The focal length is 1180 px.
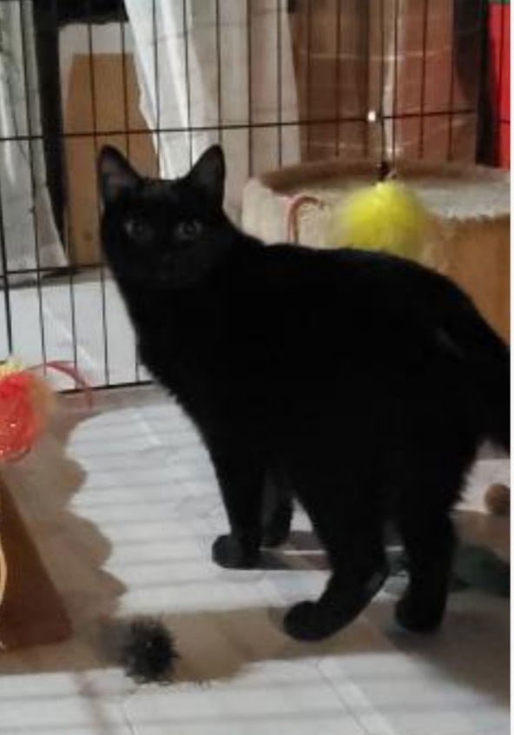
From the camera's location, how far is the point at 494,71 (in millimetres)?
2193

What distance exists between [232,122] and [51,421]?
2.51 ft

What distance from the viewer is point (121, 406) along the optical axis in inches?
75.2

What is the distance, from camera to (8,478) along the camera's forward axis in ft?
5.25

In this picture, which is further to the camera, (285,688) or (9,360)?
(9,360)

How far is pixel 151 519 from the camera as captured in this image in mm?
1501

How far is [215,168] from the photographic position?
1.30 m

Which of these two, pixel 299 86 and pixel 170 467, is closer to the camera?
pixel 170 467

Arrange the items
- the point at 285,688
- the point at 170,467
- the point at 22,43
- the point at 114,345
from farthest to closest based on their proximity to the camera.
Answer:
the point at 22,43 > the point at 114,345 > the point at 170,467 > the point at 285,688

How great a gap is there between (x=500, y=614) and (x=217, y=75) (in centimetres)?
132

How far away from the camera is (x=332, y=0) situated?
241 centimetres

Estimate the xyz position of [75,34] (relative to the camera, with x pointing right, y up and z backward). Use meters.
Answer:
(-0.40, 0.73, -2.60)

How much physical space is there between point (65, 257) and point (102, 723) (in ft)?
5.60

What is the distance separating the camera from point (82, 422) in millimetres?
1847

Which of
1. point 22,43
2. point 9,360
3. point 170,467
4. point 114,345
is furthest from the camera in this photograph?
point 22,43

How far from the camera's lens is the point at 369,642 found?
1.22 meters

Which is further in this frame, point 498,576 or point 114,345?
point 114,345

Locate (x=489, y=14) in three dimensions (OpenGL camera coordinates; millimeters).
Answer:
(428, 651, -2174)

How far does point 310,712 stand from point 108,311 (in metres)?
1.42

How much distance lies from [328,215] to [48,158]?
1.25 m

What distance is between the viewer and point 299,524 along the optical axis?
1.50m

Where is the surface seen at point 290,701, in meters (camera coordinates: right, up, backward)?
(0.03, -0.31, -1.11)

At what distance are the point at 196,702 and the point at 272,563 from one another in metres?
0.29
